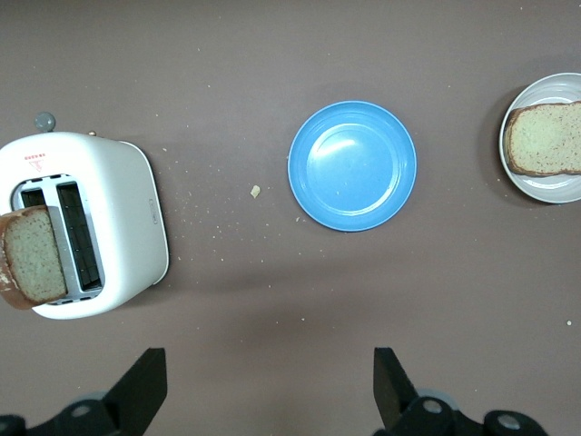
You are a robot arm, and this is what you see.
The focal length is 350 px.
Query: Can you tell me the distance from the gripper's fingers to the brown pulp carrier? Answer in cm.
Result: Can't see any brown pulp carrier.
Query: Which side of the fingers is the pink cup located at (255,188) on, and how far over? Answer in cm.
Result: Not visible.
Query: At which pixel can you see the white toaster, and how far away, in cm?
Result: (123,219), 43.1 cm
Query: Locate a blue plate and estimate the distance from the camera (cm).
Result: (352,164), 55.5 cm
